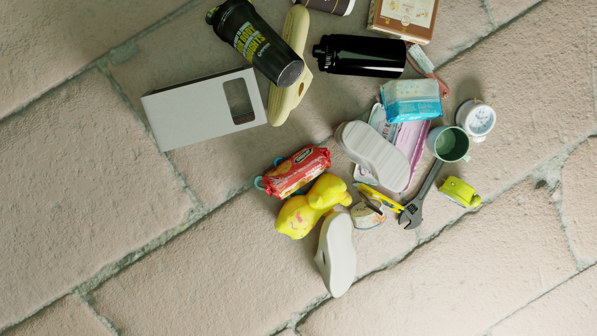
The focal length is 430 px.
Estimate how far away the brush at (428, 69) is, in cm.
101.4
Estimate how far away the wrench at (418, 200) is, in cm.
110.9
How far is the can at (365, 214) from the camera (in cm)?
106.9
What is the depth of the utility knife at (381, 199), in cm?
109.0
